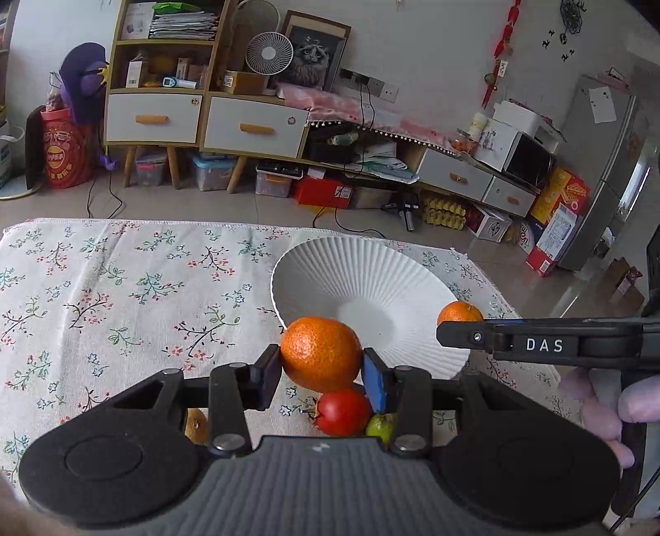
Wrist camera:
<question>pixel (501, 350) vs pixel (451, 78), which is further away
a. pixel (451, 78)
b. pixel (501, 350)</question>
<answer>a.</answer>
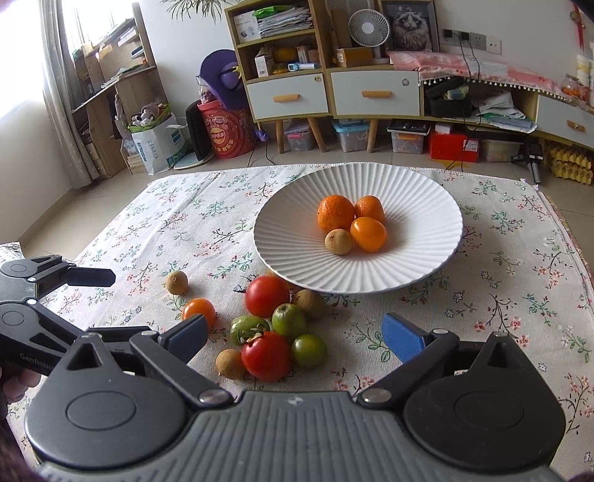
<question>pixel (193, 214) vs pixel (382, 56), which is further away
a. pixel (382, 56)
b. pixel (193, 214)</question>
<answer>a.</answer>
